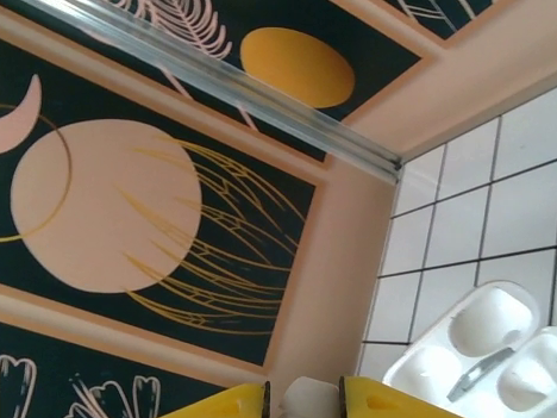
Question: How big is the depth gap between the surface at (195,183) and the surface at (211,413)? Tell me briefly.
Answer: By about 0.649 m.

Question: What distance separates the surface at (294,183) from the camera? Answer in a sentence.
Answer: I'd say 0.786 m.

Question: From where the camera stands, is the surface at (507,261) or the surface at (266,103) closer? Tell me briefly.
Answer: The surface at (507,261).

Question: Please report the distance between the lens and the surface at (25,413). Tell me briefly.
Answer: Maybe 0.570 m.

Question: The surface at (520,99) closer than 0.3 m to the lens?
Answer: No

